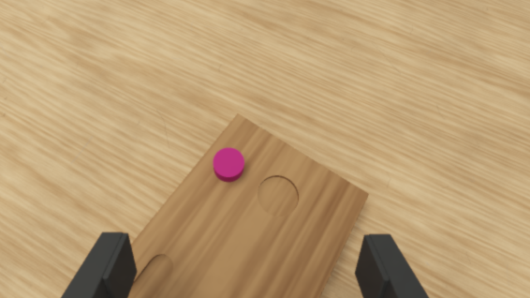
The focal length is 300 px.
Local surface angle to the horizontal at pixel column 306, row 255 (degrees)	0 deg
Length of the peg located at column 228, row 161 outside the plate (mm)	10mm
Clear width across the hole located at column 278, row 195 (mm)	26mm
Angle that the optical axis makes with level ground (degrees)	66 deg
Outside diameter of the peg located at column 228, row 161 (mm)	20mm
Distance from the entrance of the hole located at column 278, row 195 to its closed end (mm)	3mm
